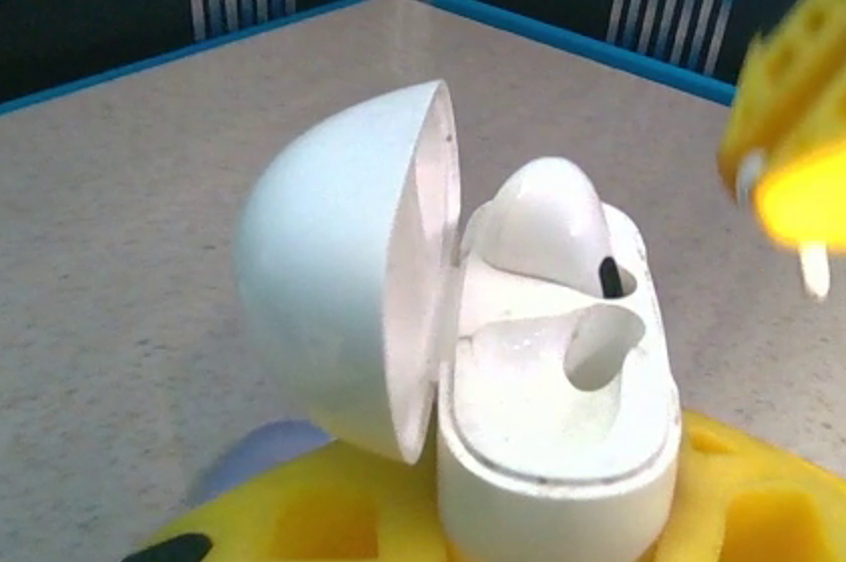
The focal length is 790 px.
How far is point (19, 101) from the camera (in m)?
0.567
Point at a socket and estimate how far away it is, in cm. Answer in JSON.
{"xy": [595, 350], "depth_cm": 6.8}
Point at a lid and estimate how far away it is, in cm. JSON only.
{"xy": [338, 265], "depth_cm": 5.6}
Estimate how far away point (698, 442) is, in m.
0.078
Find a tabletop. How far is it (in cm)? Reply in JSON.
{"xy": [97, 294], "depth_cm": 39.2}
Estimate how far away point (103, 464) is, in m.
0.311
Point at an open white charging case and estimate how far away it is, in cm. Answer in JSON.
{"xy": [549, 434], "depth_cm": 5.9}
